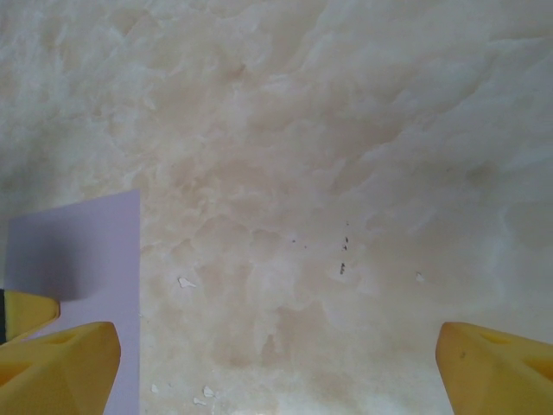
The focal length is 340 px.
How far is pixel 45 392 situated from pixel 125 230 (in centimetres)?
22.1

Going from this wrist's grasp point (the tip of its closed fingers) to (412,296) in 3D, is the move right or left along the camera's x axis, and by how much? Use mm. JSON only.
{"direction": "right", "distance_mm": 68}

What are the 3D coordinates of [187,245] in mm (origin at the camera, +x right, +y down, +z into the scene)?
(-63, 25, 241)

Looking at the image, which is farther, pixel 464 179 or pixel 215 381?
pixel 215 381

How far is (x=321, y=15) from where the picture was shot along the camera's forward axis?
21.6 cm

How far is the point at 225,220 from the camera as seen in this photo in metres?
0.229

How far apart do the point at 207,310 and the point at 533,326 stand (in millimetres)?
178

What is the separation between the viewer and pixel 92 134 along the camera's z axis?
1.012ft

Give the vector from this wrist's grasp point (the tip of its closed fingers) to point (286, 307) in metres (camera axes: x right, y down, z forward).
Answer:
(0.005, 0.022, 0.108)

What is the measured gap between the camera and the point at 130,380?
0.821 ft

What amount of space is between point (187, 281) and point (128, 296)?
2.40 inches

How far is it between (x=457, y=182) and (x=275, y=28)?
15.7 cm

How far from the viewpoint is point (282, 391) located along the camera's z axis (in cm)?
19.6

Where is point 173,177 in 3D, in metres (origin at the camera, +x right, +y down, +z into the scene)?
(-0.078, -0.025, 0.256)

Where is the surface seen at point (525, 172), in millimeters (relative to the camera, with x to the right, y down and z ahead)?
(115, -18, 156)

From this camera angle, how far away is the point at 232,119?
23.8 cm

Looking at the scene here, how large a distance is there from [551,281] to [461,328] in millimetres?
97

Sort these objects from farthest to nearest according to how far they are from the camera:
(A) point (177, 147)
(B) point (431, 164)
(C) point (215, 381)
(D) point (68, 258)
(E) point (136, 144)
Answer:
(D) point (68, 258) → (E) point (136, 144) → (A) point (177, 147) → (C) point (215, 381) → (B) point (431, 164)

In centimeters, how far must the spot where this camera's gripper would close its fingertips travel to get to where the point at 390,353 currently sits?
10.5

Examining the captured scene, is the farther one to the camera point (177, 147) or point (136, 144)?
point (136, 144)

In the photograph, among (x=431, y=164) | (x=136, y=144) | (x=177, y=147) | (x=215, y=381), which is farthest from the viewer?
(x=136, y=144)

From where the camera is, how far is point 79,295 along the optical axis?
28.9cm

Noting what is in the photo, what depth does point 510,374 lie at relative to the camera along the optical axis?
6.6cm

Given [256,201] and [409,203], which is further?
[256,201]

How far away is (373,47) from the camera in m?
0.197

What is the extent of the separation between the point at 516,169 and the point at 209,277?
185mm

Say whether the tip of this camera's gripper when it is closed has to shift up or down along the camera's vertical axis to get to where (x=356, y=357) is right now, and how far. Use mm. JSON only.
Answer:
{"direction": "down", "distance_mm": 42}
